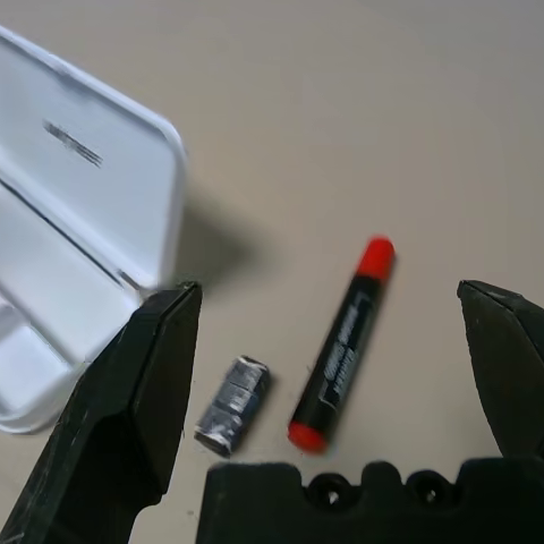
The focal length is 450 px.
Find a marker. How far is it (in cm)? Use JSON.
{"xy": [314, 419], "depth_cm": 19.6}
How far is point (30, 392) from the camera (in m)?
0.214
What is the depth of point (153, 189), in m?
0.218
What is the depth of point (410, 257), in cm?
26.3
